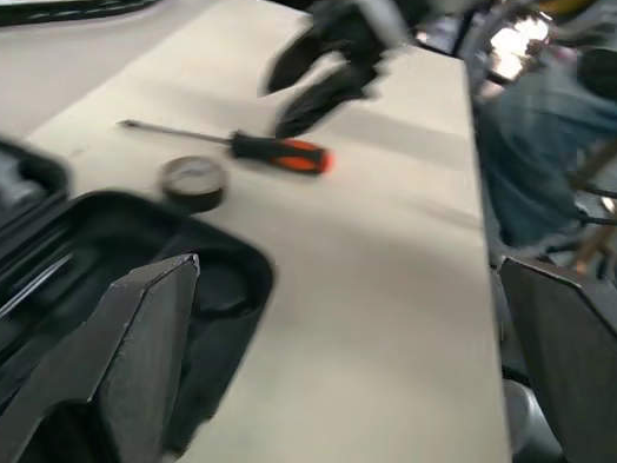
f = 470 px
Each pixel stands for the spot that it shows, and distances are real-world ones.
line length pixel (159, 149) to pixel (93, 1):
24.6 centimeters
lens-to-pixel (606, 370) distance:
6.8 centimeters
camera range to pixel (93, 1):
48.6 centimeters
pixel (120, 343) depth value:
6.6 centimeters
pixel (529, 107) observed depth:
96.9 centimeters
